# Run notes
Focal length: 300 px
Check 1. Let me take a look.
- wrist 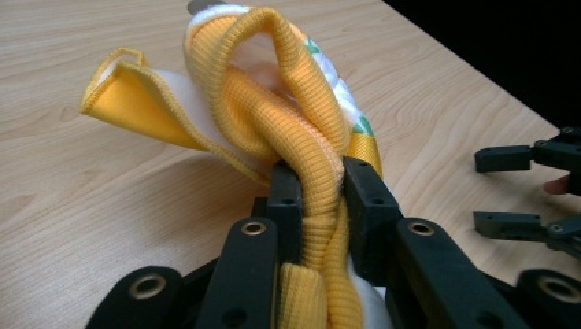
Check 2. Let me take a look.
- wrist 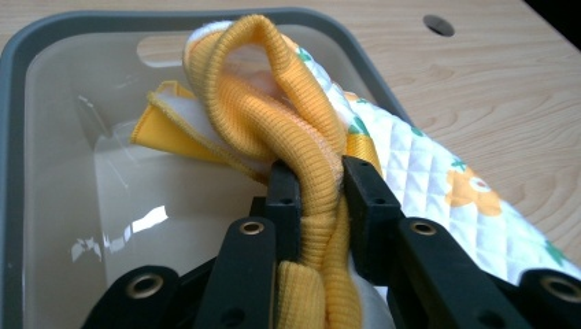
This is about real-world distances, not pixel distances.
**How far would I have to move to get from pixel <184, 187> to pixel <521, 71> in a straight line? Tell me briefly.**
approx 464 millimetres

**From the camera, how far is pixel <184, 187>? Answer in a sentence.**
The camera is 216 millimetres from pixel <184, 187>.

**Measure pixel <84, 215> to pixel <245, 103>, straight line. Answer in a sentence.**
I'd say 146 millimetres.

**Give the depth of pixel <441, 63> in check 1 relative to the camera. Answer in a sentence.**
The depth is 366 millimetres.

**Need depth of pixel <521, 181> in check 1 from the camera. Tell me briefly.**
276 millimetres or so.

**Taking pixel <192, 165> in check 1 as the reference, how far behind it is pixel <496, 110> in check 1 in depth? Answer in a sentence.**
Pixel <496, 110> in check 1 is 121 millimetres farther back.

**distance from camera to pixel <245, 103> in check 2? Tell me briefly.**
Approximately 94 millimetres.

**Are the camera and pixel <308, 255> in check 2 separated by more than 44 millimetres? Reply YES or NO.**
YES

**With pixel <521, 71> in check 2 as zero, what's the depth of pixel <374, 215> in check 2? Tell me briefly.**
Around -333 millimetres, I think.

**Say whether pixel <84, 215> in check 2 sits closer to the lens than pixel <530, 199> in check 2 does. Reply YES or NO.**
YES

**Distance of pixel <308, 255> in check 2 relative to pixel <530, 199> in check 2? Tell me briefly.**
About 305 millimetres apart.

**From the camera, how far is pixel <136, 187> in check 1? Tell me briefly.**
Roughly 195 millimetres.

